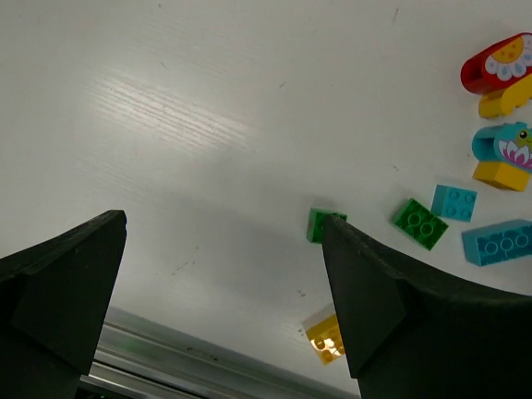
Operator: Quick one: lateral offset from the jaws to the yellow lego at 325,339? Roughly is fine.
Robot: Probably 4 inches to the right.
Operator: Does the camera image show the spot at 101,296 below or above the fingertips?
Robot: In the camera image, the spot at 101,296 is below the fingertips.
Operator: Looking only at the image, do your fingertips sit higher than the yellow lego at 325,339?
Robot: Yes.
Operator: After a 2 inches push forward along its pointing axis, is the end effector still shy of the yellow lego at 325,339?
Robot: No.
